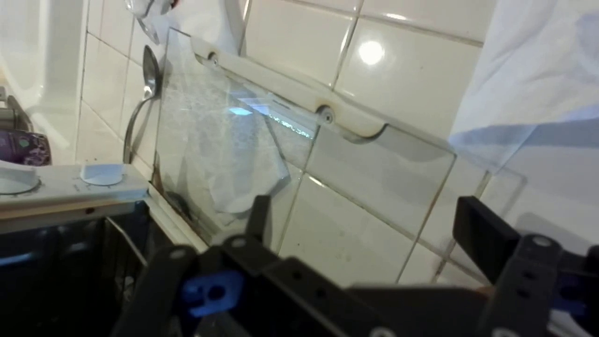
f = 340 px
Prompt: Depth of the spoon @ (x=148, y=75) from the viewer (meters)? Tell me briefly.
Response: Maybe 0.397 m.

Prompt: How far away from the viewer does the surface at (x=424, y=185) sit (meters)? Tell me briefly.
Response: About 0.204 m from the camera.

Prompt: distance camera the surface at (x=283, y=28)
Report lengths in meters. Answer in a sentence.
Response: I'd say 0.270 m.

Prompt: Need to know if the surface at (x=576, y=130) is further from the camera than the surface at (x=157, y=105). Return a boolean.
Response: False

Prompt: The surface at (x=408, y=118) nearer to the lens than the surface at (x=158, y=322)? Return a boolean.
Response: False

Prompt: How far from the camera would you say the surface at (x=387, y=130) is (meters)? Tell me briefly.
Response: Roughly 0.217 m from the viewpoint.

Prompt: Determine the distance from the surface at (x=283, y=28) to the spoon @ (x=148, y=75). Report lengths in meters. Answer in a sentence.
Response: It comes to 0.206 m.

